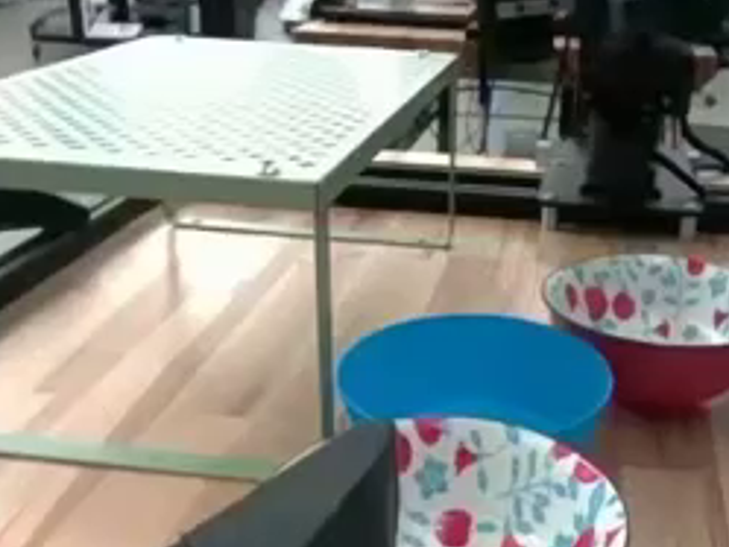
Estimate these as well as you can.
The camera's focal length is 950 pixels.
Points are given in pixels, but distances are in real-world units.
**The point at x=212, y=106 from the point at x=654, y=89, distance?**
35.8cm

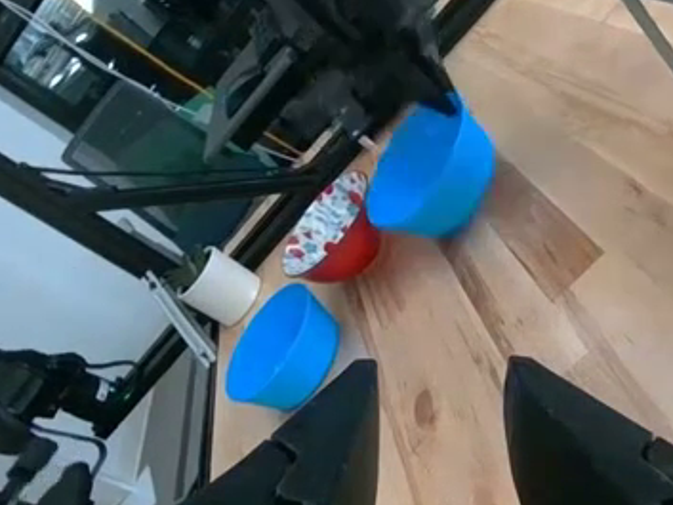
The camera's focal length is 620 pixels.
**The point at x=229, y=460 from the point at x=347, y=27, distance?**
40.5cm

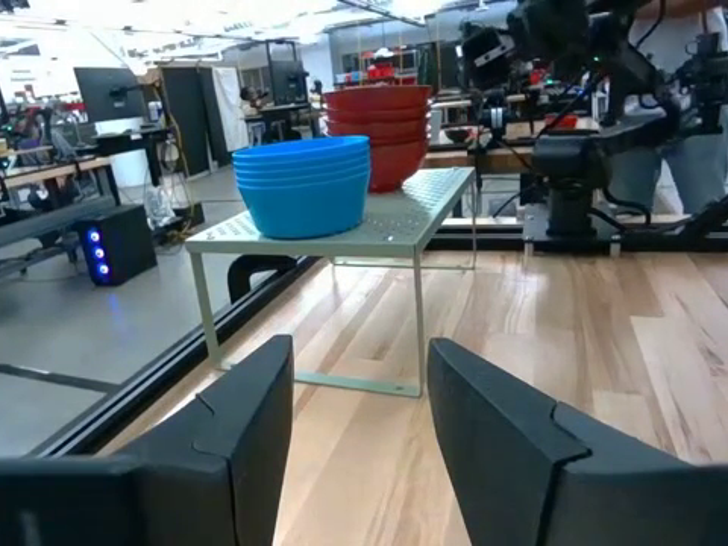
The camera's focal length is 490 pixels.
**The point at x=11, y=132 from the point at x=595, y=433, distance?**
410.0cm

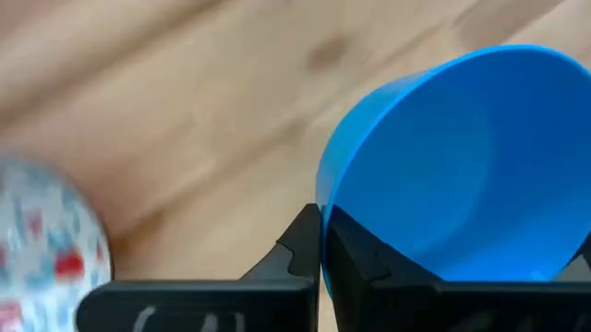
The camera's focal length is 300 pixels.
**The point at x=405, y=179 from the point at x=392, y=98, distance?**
6.4cm

